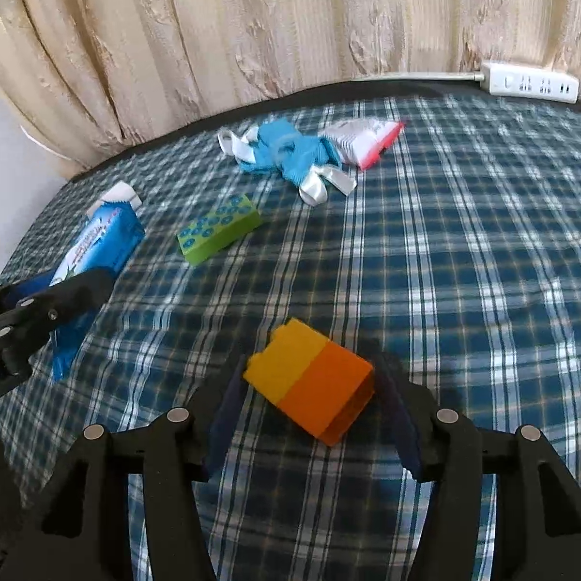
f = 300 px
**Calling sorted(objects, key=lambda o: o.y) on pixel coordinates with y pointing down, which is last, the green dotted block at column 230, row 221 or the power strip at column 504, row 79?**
The green dotted block

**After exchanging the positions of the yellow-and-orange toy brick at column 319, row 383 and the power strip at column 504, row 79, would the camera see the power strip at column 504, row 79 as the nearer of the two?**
Yes

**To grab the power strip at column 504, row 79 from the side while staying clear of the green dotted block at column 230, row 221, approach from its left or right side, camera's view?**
Right

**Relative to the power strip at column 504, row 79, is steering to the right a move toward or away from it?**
Toward

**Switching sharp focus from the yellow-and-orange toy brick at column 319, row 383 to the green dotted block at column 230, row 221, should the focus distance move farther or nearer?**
Farther

